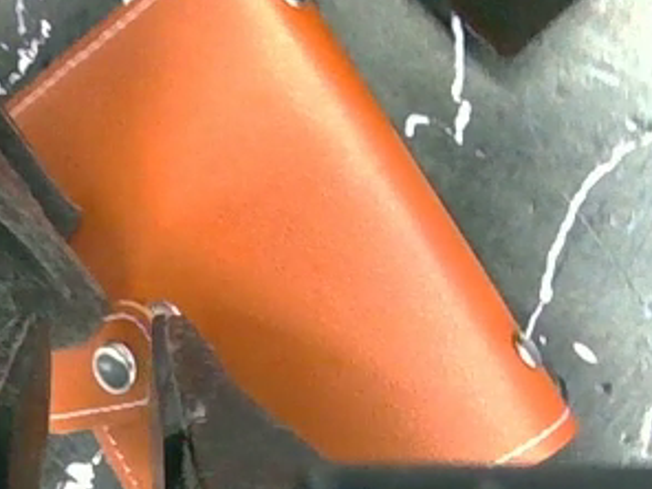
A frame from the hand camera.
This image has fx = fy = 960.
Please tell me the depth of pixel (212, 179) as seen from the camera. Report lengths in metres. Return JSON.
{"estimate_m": 0.170}

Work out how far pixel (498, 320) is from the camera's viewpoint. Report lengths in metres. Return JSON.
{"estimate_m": 0.169}

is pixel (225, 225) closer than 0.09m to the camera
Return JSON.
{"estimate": false}

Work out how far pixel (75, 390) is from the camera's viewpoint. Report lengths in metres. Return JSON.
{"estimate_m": 0.176}

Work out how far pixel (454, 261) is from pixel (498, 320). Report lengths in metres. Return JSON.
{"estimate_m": 0.012}

